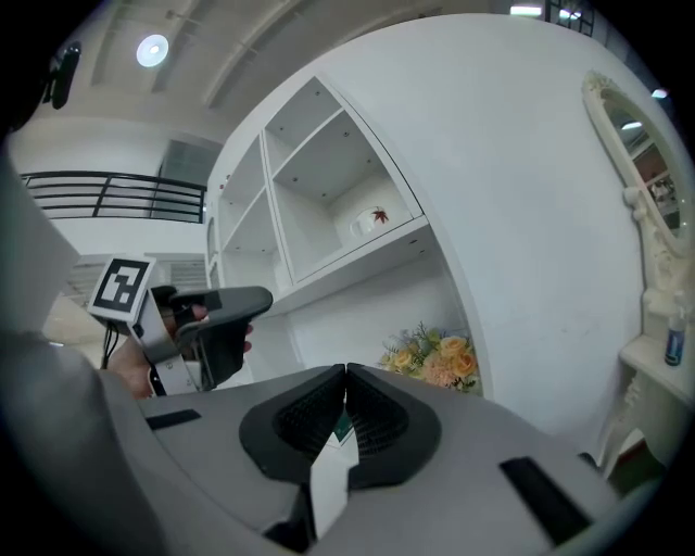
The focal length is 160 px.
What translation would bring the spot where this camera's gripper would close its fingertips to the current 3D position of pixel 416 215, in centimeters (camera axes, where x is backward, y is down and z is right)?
(-10.0, -14.0, 9.9)

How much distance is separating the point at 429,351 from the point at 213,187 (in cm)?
275.4

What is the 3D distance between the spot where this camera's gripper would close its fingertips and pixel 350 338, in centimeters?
47.5

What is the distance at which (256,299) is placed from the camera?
0.537ft

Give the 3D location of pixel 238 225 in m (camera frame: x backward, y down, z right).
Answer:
(-0.497, -0.189, -0.387)

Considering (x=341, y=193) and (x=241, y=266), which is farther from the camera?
(x=241, y=266)

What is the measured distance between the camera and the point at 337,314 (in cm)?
58.2

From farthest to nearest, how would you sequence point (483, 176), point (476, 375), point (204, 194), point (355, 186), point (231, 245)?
point (204, 194)
point (231, 245)
point (355, 186)
point (483, 176)
point (476, 375)

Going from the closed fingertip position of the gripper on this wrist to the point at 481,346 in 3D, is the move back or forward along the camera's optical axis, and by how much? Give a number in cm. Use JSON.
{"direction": "forward", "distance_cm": 6.0}

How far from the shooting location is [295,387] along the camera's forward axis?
7.4cm

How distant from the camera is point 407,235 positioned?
221 mm

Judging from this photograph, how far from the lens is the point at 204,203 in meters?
1.87

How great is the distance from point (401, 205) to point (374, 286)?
0.25 m

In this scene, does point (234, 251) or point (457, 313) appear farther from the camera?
point (234, 251)

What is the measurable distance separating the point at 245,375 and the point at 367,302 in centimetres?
70.8

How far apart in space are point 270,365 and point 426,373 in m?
0.59

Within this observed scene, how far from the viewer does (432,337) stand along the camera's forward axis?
0.29 meters

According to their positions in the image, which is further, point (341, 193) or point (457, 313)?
point (341, 193)

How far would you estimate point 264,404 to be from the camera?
55mm

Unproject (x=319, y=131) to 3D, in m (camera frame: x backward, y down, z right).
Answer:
(-0.296, -0.333, -0.066)

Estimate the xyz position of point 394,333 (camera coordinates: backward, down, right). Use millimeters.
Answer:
(-471, 165, 137)

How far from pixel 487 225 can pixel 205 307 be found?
532mm

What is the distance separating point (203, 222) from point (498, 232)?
296.0cm

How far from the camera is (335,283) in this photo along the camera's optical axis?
415 millimetres

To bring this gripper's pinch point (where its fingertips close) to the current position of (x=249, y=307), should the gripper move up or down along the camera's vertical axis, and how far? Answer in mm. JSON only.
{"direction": "up", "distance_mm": 23}

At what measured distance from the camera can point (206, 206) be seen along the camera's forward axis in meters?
1.82

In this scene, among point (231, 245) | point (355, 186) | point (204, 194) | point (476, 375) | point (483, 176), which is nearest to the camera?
point (476, 375)
